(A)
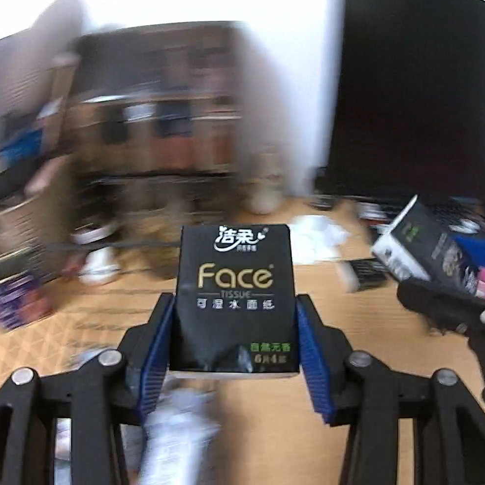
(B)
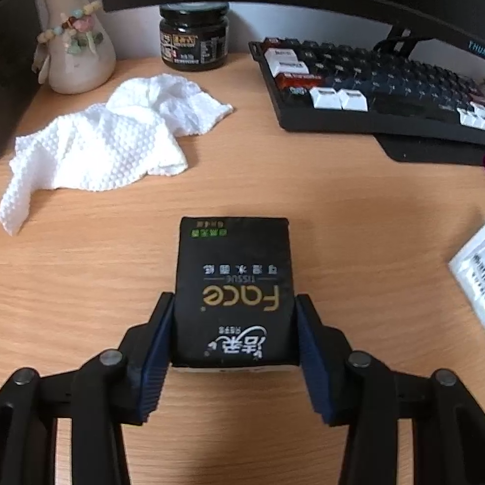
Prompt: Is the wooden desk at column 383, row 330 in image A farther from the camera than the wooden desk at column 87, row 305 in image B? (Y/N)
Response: Y

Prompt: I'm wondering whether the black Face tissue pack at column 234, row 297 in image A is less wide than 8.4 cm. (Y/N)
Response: Y

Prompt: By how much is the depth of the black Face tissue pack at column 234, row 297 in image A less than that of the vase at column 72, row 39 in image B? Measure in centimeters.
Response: 8.5 cm

